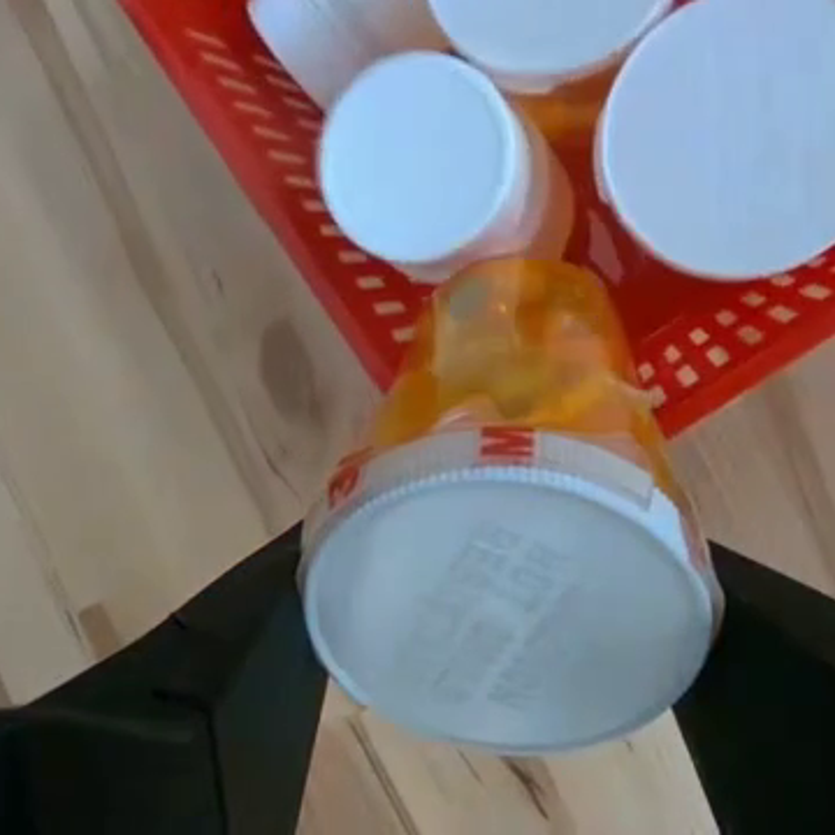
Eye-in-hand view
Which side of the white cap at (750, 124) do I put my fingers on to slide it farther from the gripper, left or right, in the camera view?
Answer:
Left
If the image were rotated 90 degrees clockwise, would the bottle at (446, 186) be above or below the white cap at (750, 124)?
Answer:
Above
